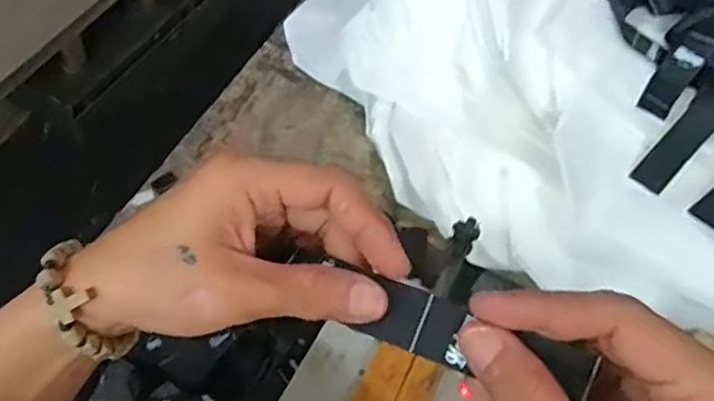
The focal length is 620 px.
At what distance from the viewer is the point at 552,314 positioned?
0.241 m

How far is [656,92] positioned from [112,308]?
1.624 ft

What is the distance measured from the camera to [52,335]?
0.244 m

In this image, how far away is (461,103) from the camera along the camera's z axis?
0.611 metres

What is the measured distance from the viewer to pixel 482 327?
0.251 m

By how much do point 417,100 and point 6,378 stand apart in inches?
17.81

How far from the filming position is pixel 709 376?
0.726 feet

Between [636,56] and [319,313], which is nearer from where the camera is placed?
[319,313]

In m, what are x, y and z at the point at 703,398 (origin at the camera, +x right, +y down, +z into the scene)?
(0.102, 0.061, 0.221)

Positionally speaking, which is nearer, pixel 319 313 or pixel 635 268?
pixel 319 313

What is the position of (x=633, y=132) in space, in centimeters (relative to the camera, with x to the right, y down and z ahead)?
(21.4, -5.5, 56.8)

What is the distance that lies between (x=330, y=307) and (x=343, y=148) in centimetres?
42.0

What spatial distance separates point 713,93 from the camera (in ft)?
1.852

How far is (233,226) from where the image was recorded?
25.3 cm

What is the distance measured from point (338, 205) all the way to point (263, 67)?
47.8cm

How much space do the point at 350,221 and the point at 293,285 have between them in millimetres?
36

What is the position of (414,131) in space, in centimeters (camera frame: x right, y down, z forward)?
(4.7, -6.5, 61.0)

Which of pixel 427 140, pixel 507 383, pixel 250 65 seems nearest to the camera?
pixel 507 383

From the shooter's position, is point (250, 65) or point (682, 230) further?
point (250, 65)

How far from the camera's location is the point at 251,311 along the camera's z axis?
0.247 meters

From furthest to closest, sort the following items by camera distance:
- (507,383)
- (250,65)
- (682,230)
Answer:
(250,65) > (682,230) > (507,383)

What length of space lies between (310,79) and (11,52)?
34.9 cm

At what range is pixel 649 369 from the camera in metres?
0.228
